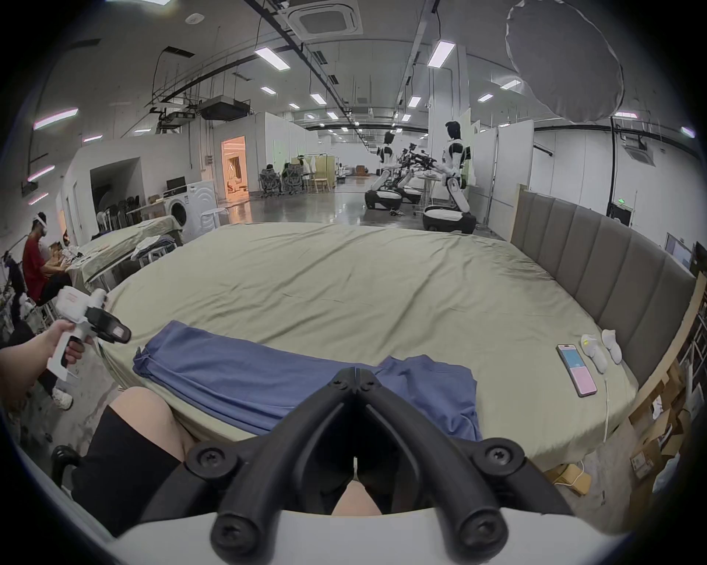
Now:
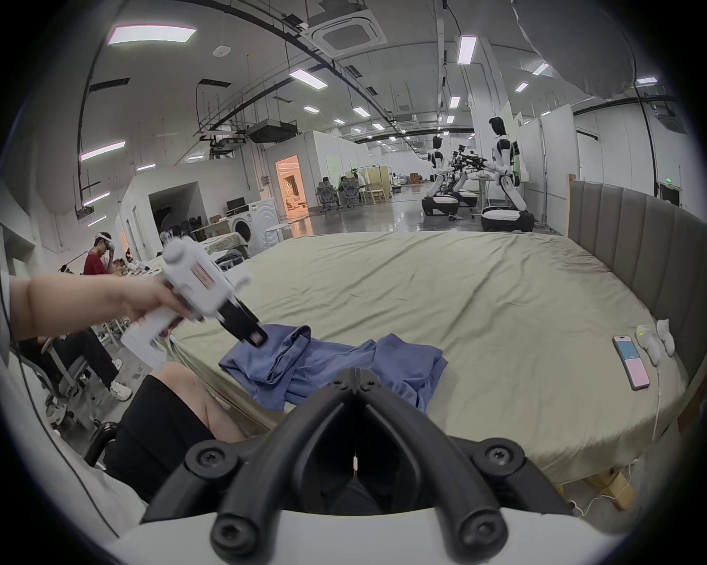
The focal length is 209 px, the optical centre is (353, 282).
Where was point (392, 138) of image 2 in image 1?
[344, 129]
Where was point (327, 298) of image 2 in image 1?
[258, 297]
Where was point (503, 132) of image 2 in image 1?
[457, 137]
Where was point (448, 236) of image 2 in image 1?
[389, 233]
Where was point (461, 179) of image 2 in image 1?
[407, 176]
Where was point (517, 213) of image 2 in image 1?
[460, 214]
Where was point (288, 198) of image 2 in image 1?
[229, 180]
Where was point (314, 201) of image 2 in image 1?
[256, 185]
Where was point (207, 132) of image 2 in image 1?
[158, 103]
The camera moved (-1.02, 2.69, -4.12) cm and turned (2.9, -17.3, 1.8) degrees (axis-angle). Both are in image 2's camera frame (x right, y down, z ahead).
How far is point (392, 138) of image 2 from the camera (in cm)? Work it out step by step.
Match in image 1: (344, 129)
Lens distortion: too large to triangulate
Depth by eye: about 713.2 cm
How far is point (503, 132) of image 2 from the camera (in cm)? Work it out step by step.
Match in image 1: (457, 137)
Lens distortion: too large to triangulate
Depth by eye: about 169.3 cm
